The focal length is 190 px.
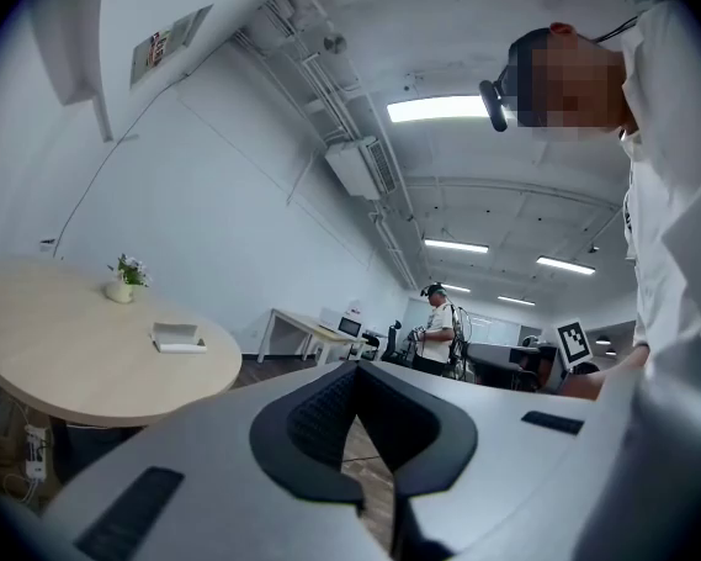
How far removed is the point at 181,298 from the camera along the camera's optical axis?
4.595ft

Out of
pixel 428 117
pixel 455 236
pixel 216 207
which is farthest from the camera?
pixel 455 236

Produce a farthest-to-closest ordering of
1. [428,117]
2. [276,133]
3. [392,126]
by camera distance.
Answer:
1. [392,126]
2. [276,133]
3. [428,117]

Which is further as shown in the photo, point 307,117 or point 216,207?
point 307,117

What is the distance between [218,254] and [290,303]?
1226 millimetres

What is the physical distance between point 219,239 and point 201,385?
5.638 feet

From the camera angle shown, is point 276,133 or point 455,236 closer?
point 276,133

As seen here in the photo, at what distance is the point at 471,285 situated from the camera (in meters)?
5.979

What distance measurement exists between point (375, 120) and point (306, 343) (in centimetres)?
358.3

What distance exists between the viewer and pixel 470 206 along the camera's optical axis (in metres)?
3.139

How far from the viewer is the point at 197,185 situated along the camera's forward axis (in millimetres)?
1281

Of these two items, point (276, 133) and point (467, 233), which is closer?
point (276, 133)

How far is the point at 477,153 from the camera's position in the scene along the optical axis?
1910mm

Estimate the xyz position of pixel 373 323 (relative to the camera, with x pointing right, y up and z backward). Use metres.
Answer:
(0.695, -1.296, -5.438)

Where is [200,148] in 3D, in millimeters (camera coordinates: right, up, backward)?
(-1400, 1185, -1169)

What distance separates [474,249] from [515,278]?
3.440 m

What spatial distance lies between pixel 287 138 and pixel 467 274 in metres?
6.237

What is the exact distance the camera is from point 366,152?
79.79 inches

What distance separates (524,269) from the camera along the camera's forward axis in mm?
4320

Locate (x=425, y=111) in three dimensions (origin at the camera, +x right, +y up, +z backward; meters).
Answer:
(0.677, 1.505, -1.197)

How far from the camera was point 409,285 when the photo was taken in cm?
642.6

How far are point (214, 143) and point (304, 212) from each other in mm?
1417

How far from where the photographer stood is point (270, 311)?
7.656 feet
